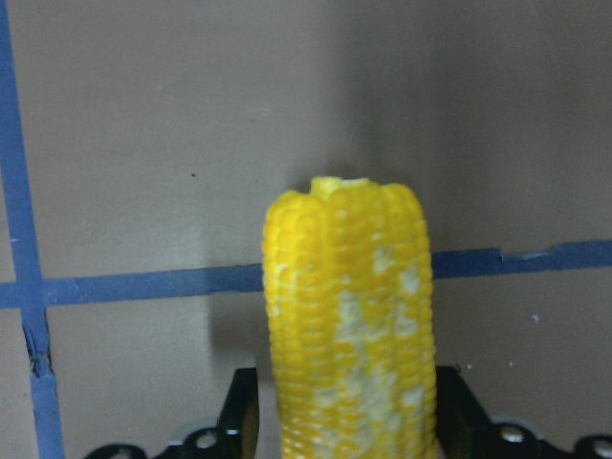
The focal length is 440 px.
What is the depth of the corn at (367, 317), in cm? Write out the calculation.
True span ~ 4.5 cm
Edges: (269, 322), (430, 315)
Span in pixels = sqrt((430 - 269)**2 + (322 - 315)**2) = 161 px
Depth = focal length * true span / span in pixels = 440 * 4.5 / 161 = 12.3 cm
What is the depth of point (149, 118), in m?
0.16
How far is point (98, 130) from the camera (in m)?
0.16
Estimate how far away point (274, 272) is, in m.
0.12
